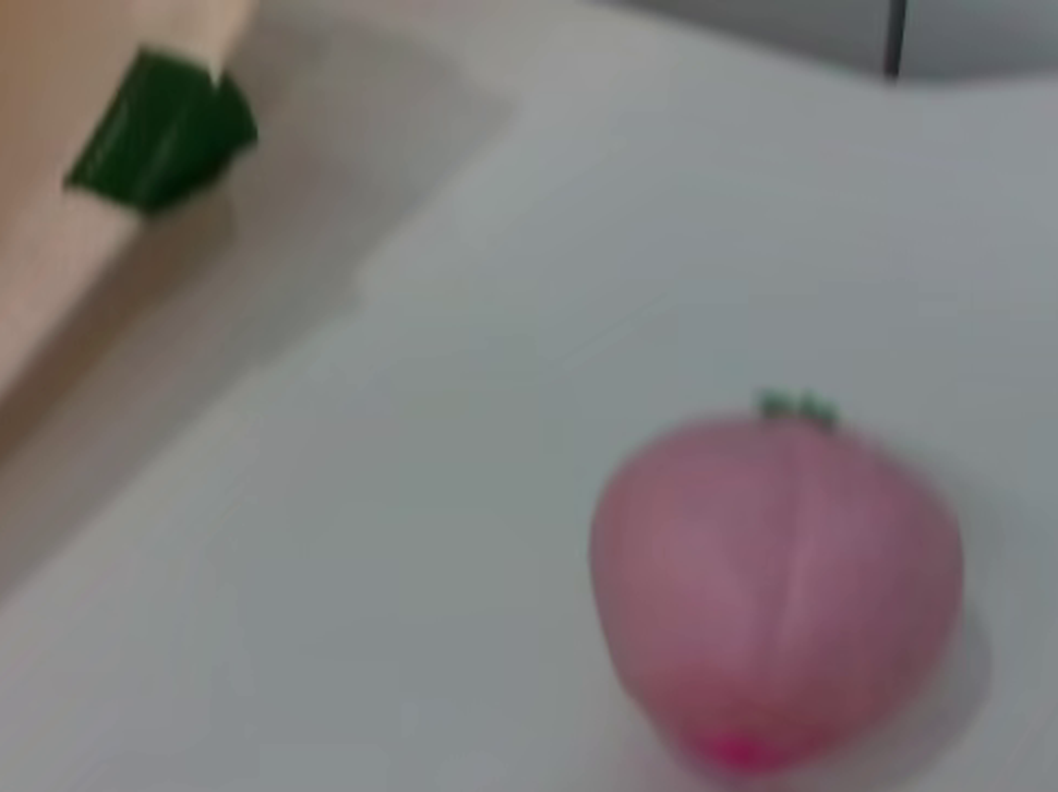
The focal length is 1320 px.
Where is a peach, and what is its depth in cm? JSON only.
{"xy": [777, 585], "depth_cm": 22.3}
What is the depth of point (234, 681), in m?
0.286
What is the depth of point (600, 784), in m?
0.256
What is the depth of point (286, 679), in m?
0.284
